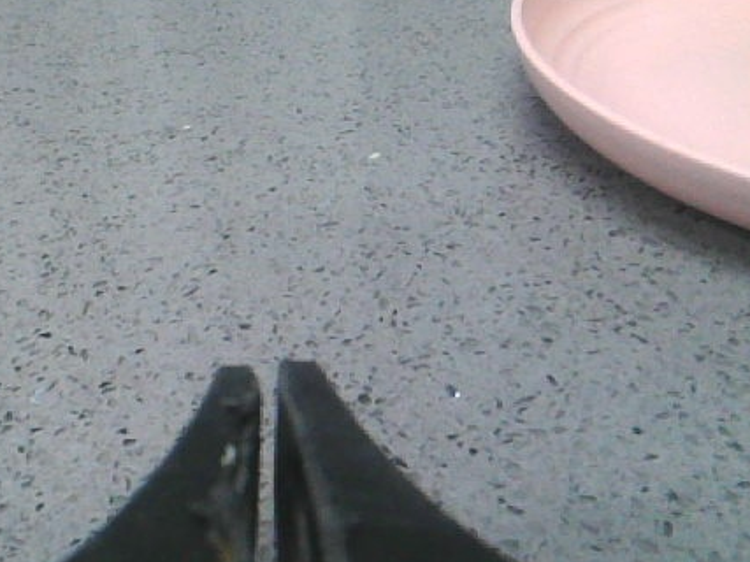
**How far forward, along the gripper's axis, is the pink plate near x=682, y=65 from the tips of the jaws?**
182 mm

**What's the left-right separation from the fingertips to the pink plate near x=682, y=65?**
right: 139 mm

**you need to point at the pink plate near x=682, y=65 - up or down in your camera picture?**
up

